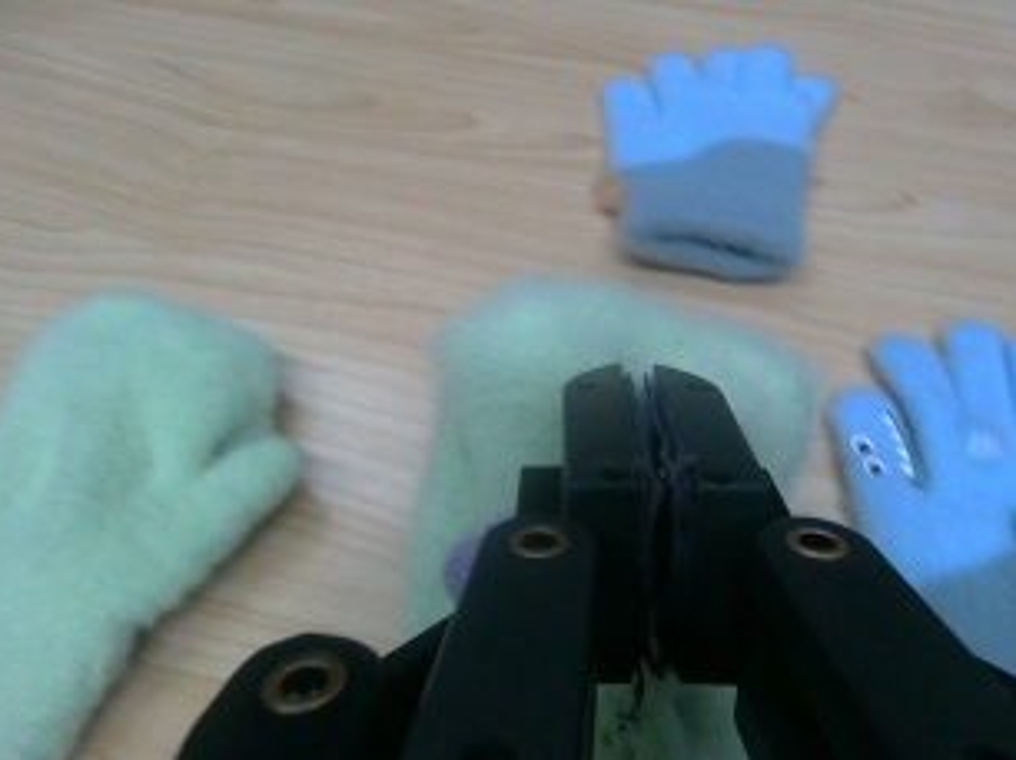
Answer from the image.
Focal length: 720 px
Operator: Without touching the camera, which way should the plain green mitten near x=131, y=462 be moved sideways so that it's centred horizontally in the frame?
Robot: Right
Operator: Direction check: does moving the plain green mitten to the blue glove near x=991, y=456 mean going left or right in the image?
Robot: Right
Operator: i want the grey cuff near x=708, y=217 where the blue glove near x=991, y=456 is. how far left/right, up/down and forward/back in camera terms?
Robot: Right by 0.067 m / down by 0.072 m / back by 0.035 m
